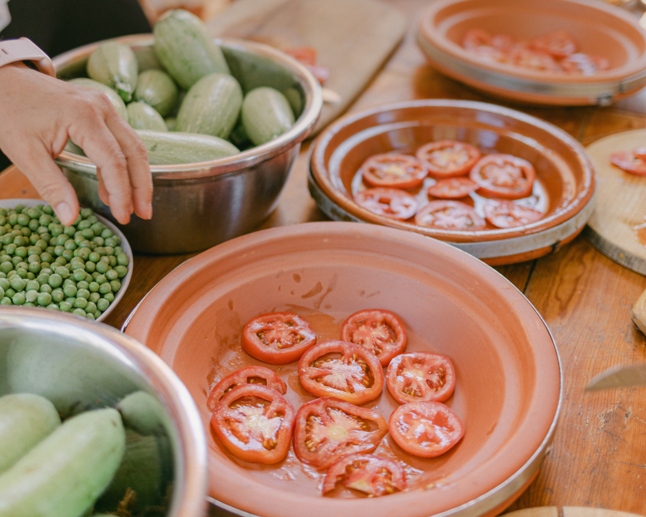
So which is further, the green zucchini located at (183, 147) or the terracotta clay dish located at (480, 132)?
the terracotta clay dish
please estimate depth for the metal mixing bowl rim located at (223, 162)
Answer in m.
0.605 meters
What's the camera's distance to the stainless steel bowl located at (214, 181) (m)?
0.616 meters
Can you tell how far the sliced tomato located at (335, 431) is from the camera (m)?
0.551 meters
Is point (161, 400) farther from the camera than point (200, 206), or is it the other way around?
point (200, 206)
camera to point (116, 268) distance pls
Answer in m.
0.600 meters
